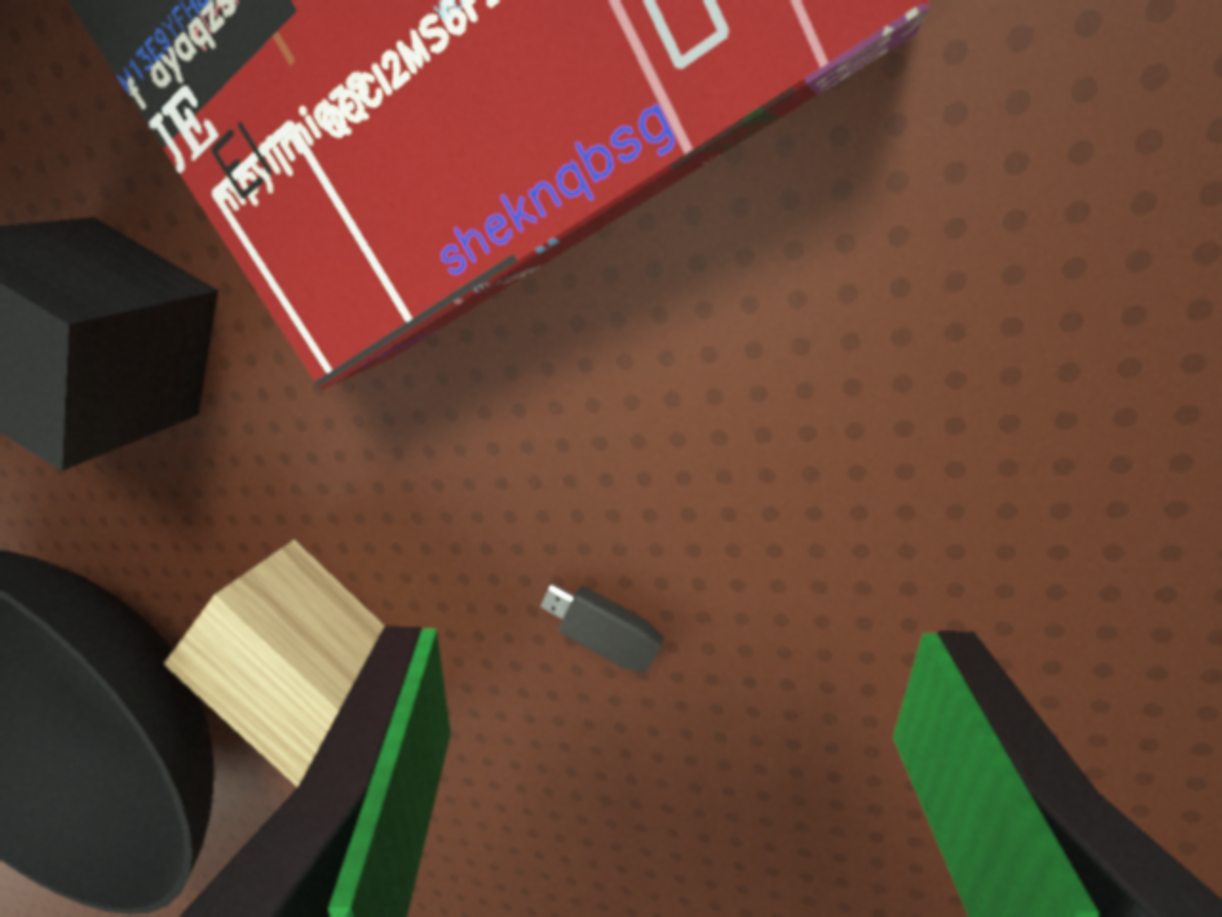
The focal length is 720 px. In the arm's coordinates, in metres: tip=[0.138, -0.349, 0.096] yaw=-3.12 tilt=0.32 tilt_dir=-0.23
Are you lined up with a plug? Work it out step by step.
Plug: pixel (604, 627)
Going straight down, the gripper lands at: (759, 442)
Gap right in the picture ≈ -0.033 m
Gap up in the picture ≈ -0.054 m
Picture right, in the arm's axes = (cos(yaw), sin(yaw)) = (cos(-3.12), sin(-3.12)) = (-1.000, -0.022)
Picture up, in the arm's axes = (-sin(yaw), cos(yaw)) = (0.022, -1.000)
Move = gap right × picture right + gap up × picture up = -0.033 × (-1.000, -0.022) + (-0.054) × (0.022, -1.000) = (0.032, 0.055) m
Target = tip + move = (0.138, -0.349) + (0.032, 0.055) = (0.170, -0.294) m
Distance to move = √(0.032² + 0.055²) = 0.064 m
Lined up (within 0.02 m)? 0.064 ≥ 0.02, so no
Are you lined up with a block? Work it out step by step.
Block: pixel (279, 656)
Going straight down, the gripper lands at: (759, 442)
Gap right in the picture ≈ -0.116 m
Gap up in the picture ≈ -0.066 m
Picture right, in the arm's axes = (cos(yaw), sin(yaw)) = (cos(-3.12), sin(-3.12)) = (-1.000, -0.022)
Picture up, in the arm's axes = (-sin(yaw), cos(yaw)) = (0.022, -1.000)
Move = gap right × picture right + gap up × picture up = -0.116 × (-1.000, -0.022) + (-0.066) × (0.022, -1.000) = (0.115, 0.069) m
Target = tip + move = (0.138, -0.349) + (0.115, 0.069) = (0.253, -0.280) m
Distance to move = √(0.115² + 0.069²) = 0.134 m
Lined up (within 0.02 m)? 0.134 ≥ 0.02, so no
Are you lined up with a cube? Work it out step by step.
Cube: pixel (96, 339)
Going straight down, the gripper lands at: (759, 442)
Gap right in the picture ≈ -0.147 m
Gap up in the picture ≈ 0.018 m
Picture right, in the arm's axes = (cos(yaw), sin(yaw)) = (cos(-3.12), sin(-3.12)) = (-1.000, -0.022)
Picture up, in the arm's axes = (-sin(yaw), cos(yaw)) = (0.022, -1.000)
Move = gap right × picture right + gap up × picture up = -0.147 × (-1.000, -0.022) + 0.018 × (0.022, -1.000) = (0.147, -0.015) m
Target = tip + move = (0.138, -0.349) + (0.147, -0.015) = (0.285, -0.364) m
Distance to move = √(0.147² + (-0.015)²) = 0.148 m
Lined up (within 0.02 m)? 0.148 ≥ 0.02, so no
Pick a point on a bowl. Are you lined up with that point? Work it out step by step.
Bowl: pixel (86, 753)
Going straight down, the gripper lands at: (759, 442)
Gap right in the picture ≈ -0.252 m
Gap up in the picture ≈ -0.168 m
Picture right, in the arm's axes = (cos(yaw), sin(yaw)) = (cos(-3.12), sin(-3.12)) = (-1.000, -0.022)
Picture up, in the arm's axes = (-sin(yaw), cos(yaw)) = (0.022, -1.000)
Move = gap right × picture right + gap up × picture up = -0.252 × (-1.000, -0.022) + (-0.168) × (0.022, -1.000) = (0.248, 0.174) m
Target = tip + move = (0.138, -0.349) + (0.248, 0.174) = (0.386, -0.175) m
Distance to move = √(0.248² + 0.174²) = 0.303 m
Lined up (within 0.02 m)? 0.303 ≥ 0.02, so no
